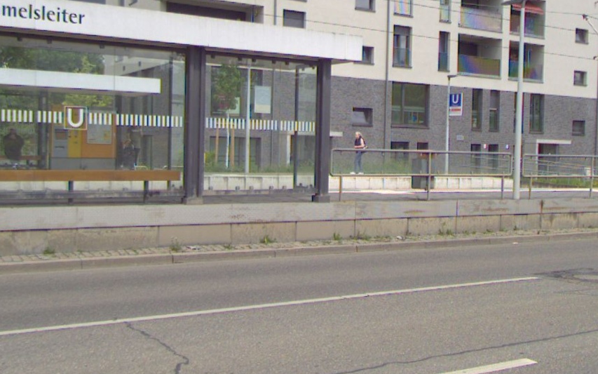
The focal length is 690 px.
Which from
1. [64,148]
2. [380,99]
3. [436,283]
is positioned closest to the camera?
[436,283]

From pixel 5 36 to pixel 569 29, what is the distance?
150 feet

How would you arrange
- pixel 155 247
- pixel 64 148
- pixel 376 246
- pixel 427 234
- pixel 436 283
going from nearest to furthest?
1. pixel 436 283
2. pixel 155 247
3. pixel 376 246
4. pixel 427 234
5. pixel 64 148

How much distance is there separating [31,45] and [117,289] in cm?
499

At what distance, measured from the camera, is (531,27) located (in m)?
46.8

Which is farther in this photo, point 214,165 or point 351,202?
point 214,165

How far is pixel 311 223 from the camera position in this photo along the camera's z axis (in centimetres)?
1169

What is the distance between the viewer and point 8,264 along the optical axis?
28.9 ft

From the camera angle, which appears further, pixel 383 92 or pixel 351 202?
pixel 383 92

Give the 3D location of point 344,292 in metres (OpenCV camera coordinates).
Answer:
(0.52, 1.16, 7.95)

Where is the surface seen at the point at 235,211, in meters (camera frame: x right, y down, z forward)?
(-1.00, 0.37, 10.94)

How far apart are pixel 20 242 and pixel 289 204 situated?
420 centimetres

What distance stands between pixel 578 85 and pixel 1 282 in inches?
1867

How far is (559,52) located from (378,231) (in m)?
40.0

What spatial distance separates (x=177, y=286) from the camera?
8.17 metres

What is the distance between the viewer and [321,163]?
1180 cm

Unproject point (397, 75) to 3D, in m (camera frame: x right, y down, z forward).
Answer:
(5.77, -6.30, 40.34)

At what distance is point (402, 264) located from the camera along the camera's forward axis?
32.7 ft

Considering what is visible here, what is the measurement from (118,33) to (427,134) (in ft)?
111

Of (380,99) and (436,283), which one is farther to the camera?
(380,99)

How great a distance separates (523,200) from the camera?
14356mm

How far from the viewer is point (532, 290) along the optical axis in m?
8.22

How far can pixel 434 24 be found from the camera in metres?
41.5
